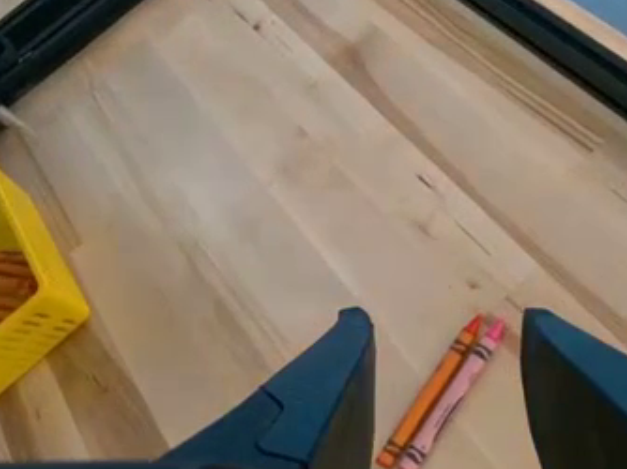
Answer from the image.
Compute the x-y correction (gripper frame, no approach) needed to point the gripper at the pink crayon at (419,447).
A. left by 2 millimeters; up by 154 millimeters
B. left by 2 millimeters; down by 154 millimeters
B
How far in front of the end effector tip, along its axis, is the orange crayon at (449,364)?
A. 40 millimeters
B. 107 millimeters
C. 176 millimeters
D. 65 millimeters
C
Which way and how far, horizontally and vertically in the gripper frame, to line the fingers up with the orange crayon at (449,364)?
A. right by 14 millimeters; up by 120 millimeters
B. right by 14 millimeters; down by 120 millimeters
B
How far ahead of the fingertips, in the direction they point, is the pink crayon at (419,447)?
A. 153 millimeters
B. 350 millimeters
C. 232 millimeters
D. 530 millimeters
A
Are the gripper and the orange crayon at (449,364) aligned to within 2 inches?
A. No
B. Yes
A
